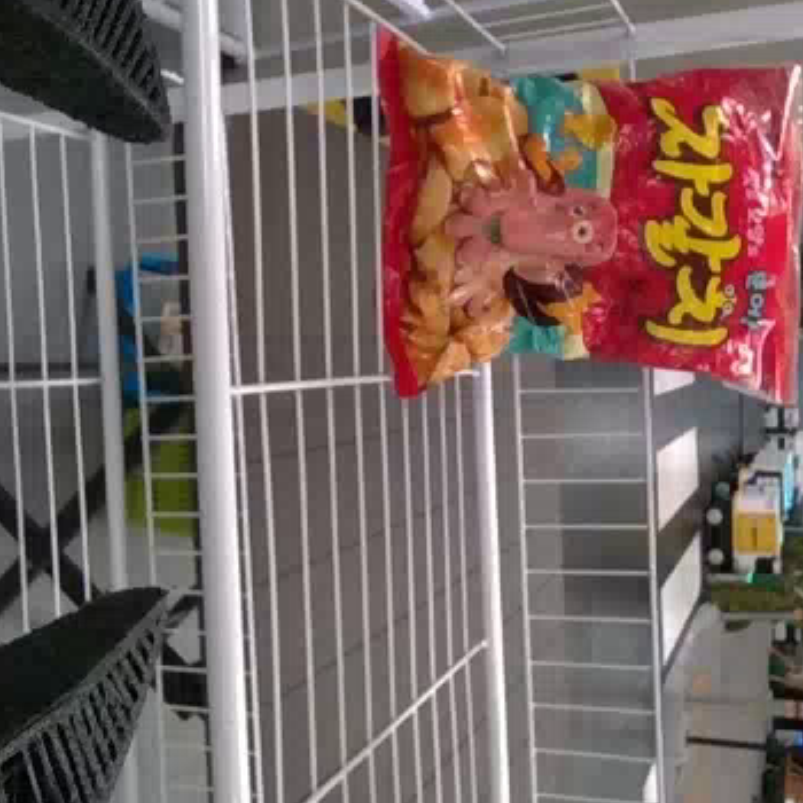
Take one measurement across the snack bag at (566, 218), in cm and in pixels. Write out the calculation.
Actual size ≈ 21.8 cm
Edge pixels: (386, 216), (799, 221)
Size in the image = √((799 - 386)² + (221 - 216)²) = 413 px
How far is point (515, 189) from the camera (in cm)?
41.8
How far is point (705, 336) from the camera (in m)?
0.45
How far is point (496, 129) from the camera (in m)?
0.42
